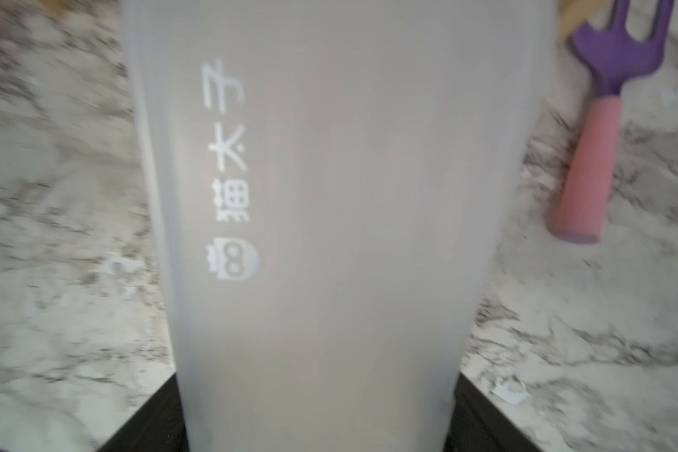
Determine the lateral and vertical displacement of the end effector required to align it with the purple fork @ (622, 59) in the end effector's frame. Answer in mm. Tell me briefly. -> Go 235 mm right and 99 mm up.
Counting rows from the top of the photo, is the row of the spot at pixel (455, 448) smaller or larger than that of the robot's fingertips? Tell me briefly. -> The row number is larger for the spot at pixel (455, 448).
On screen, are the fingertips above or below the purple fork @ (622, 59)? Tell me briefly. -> In the 2D image, the fingertips are below the purple fork @ (622, 59).
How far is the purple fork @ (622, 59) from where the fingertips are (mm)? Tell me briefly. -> It measures 312 mm.
